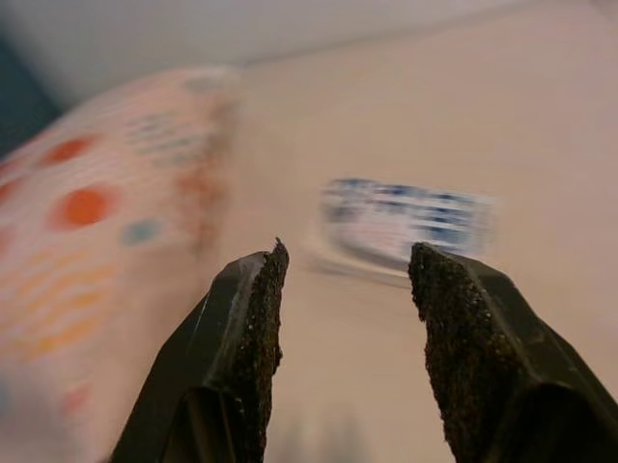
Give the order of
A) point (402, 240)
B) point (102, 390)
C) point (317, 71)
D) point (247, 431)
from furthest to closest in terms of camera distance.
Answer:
point (317, 71), point (402, 240), point (102, 390), point (247, 431)

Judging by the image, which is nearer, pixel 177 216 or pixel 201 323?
pixel 201 323

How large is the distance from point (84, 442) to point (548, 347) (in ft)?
1.220

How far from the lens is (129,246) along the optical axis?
1.362 feet

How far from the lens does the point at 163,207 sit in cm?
47.2

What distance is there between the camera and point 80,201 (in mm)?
431

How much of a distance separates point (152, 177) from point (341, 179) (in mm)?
257

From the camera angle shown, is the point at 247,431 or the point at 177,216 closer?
the point at 247,431

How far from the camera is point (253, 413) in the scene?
0.066 m

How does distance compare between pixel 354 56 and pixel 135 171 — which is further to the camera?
pixel 354 56

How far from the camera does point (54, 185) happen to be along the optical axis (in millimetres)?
442

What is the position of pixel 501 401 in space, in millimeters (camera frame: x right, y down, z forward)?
(31, 28, 62)

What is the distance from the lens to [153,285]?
1.387 ft

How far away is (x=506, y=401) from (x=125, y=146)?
53.0cm

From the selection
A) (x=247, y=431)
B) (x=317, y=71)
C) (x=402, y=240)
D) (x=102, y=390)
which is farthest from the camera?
(x=317, y=71)

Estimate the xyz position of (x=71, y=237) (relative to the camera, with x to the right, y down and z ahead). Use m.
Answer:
(-0.241, 0.009, 0.400)

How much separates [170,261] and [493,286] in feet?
1.395

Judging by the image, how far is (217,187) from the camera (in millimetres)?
637

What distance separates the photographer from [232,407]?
2.38 inches

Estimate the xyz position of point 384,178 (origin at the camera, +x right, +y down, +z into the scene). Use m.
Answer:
(0.108, -0.071, 0.553)

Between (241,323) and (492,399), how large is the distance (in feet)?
0.143

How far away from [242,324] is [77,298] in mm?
363

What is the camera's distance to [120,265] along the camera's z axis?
39.9 cm
